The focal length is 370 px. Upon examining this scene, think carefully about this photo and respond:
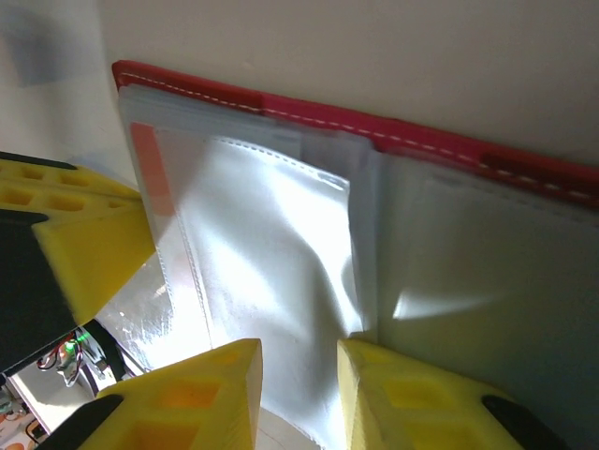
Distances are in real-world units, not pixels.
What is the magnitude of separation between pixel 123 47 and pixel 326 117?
70mm

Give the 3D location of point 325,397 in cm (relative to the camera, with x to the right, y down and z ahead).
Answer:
(0.9, 5.3, 11.3)

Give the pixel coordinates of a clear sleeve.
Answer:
[271,244]

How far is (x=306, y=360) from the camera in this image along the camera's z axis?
0.358ft

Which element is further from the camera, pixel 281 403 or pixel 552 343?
pixel 281 403

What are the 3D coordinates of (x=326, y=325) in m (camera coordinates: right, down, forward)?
(0.007, 0.026, 0.096)

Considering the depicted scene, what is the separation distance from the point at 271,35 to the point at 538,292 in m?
0.065

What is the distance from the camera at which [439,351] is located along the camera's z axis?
7.6cm

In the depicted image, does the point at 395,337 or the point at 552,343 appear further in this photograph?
the point at 395,337

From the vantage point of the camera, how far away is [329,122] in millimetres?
69

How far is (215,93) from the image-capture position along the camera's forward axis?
8.5 centimetres

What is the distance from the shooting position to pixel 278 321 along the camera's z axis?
0.359ft

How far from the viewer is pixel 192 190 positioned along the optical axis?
10.6 cm

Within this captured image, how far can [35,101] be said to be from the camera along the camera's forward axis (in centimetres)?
16.7

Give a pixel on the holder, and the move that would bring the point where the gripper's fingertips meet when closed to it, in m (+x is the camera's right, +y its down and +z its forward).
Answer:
(328, 117), offset (0.004, -0.054, -0.025)

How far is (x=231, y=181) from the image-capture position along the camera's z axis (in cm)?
9.1

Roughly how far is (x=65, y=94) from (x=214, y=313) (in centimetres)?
10.3

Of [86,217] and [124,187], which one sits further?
[124,187]
